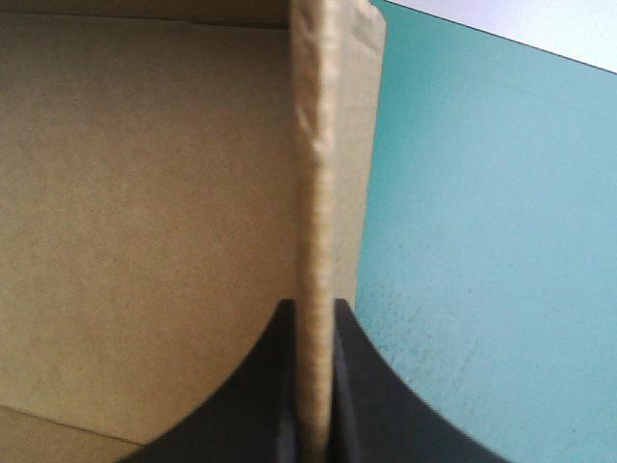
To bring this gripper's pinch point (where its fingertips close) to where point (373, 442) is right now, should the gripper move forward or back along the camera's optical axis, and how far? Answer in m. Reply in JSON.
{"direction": "back", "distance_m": 0.059}

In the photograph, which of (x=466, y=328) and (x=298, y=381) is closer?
(x=298, y=381)

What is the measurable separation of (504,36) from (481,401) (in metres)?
0.34

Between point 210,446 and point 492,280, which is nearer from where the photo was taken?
point 210,446

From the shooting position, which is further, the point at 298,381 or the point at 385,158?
the point at 385,158

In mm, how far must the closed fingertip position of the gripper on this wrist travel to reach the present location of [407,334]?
253

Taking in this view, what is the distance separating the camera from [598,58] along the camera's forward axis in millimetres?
447

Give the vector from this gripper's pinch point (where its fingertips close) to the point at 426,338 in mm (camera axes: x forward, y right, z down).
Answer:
(232, 87, 64)

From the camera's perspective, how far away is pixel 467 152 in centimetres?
41.5

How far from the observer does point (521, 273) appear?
367mm

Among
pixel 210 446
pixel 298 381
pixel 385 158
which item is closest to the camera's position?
pixel 210 446

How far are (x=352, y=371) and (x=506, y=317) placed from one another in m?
0.31

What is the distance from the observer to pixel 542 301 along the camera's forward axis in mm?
357

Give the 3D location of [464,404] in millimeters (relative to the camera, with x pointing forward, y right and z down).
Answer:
(334, 109, 136)

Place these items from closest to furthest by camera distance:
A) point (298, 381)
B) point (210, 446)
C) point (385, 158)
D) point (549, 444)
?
1. point (210, 446)
2. point (298, 381)
3. point (549, 444)
4. point (385, 158)

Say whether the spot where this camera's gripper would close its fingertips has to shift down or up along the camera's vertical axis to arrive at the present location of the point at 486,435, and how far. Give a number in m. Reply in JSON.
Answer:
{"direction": "down", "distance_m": 0.121}

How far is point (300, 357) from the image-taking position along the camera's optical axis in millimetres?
86

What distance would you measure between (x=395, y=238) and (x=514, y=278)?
9.3 cm

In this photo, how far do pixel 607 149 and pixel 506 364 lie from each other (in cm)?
20.4

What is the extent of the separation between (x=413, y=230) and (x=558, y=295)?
116mm

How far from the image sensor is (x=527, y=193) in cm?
39.4

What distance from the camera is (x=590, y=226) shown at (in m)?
0.38

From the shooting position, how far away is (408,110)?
0.44 m

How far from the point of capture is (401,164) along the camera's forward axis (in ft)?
1.37

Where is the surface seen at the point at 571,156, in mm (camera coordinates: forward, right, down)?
(404, 222, -44)

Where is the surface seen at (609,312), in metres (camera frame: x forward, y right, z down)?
(0.349, 0.220, 0.075)

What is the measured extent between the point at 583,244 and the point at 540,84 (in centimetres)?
15.6
